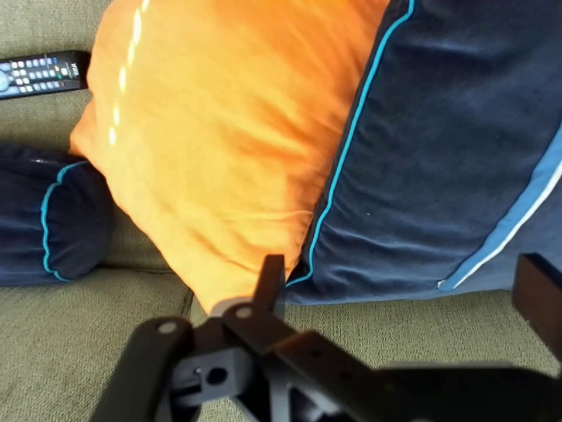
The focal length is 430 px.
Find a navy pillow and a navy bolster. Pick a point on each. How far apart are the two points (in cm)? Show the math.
Navy pillow: at (459, 129), depth ≈ 26.8 cm
Navy bolster: at (14, 217), depth ≈ 48.9 cm
Difference in the image plane ≈ 43.8 cm
Depth difference = 48.9 - 26.8 = 22.1 cm
Total distance = √(difference in the image plane² + depth difference²) = √(43.8² + 22.1²) = 49.1 cm
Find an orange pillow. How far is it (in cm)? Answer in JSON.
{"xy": [207, 135], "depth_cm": 37.6}
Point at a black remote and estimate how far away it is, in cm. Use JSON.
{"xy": [9, 79], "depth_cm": 54.9}
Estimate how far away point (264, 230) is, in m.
0.38
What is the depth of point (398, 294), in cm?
37.2
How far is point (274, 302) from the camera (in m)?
0.13
